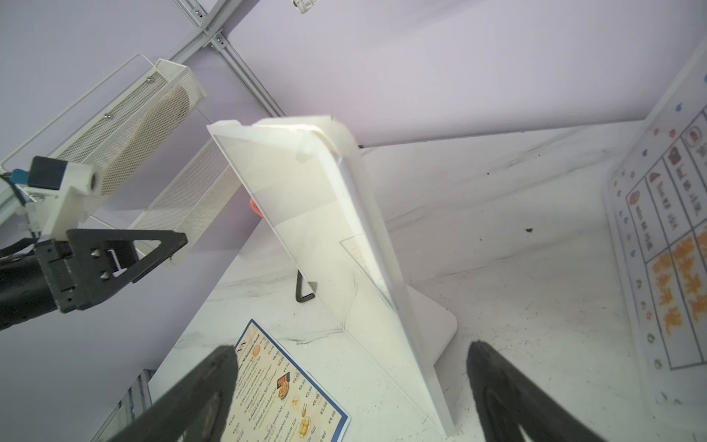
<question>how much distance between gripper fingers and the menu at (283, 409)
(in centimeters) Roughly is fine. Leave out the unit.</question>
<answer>35</answer>
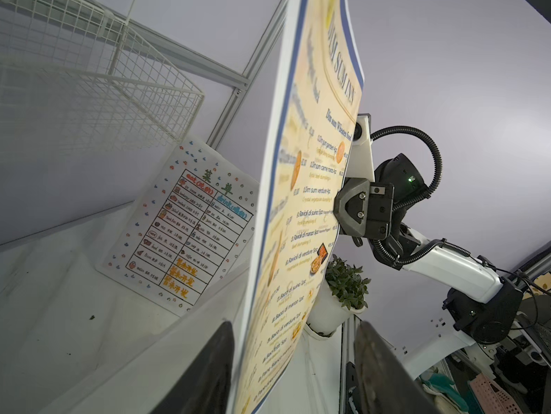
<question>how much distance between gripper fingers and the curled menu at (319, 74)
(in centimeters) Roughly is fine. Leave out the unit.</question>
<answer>11</answer>
